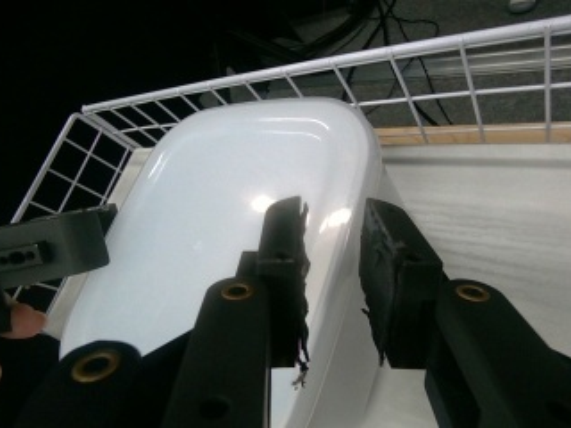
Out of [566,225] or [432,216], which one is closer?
[566,225]

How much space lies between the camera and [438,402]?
0.067 metres

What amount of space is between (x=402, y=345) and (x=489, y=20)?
129.8cm

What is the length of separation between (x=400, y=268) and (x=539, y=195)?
4.28 inches

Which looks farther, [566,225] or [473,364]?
[566,225]

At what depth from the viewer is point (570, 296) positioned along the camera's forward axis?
128 mm

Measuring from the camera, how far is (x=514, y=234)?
0.479 feet

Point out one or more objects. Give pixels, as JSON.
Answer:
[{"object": "container", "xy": [229, 205]}]

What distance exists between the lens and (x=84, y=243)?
149mm

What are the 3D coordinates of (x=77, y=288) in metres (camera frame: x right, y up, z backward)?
(-0.149, -0.053, -0.280)

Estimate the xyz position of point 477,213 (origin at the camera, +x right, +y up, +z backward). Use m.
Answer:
(0.079, 0.000, -0.157)

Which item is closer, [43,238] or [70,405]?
[70,405]

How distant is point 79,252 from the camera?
147 mm

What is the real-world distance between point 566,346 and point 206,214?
13.9 centimetres

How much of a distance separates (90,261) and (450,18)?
1347mm

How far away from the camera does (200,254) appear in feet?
0.541

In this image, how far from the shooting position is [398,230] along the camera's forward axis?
8.1 cm

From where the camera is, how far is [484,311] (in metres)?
0.062
